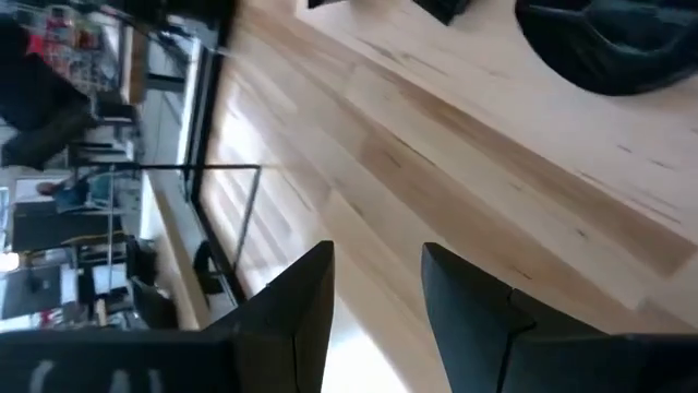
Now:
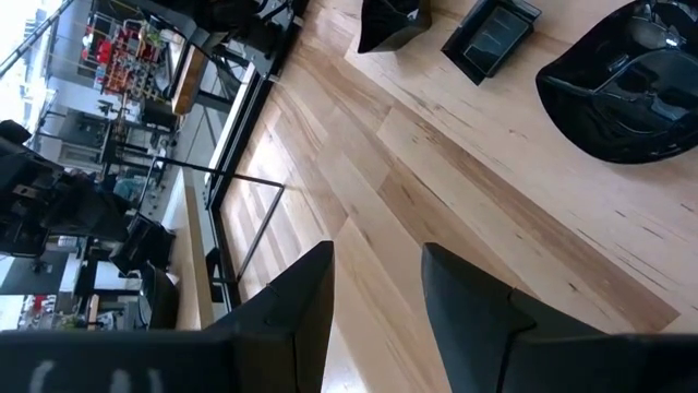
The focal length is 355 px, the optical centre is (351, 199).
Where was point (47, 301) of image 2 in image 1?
[54, 314]
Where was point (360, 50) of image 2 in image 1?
[311, 4]
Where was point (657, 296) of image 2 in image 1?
[672, 232]
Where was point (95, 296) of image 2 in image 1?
[100, 300]
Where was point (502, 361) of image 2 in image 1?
on the gripper
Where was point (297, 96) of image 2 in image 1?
[252, 67]
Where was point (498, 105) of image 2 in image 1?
[474, 44]
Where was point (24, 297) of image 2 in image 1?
[30, 315]
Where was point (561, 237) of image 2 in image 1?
[561, 182]
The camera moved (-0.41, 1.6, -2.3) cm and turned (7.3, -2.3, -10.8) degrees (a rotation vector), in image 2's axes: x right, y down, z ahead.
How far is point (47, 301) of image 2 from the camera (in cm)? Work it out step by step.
Match in image 1: (54, 314)
Lens distortion: small
Without the rotation = (54, 314) rotated by (-7.3, 2.3, 10.8) degrees = (46, 303)
Parallax in y = 303 - 301 = 2 px, too small to triangulate
Depth ≈ 325.3 cm
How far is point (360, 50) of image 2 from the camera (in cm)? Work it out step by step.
Match in image 1: (311, 4)
Lens distortion: small
Without the rotation = (311, 4) rotated by (-7.3, 2.3, 10.8) degrees = (358, 57)
Parallax in y = 57 - 50 = 7 px, too small to triangulate
Depth ≈ 38.3 cm
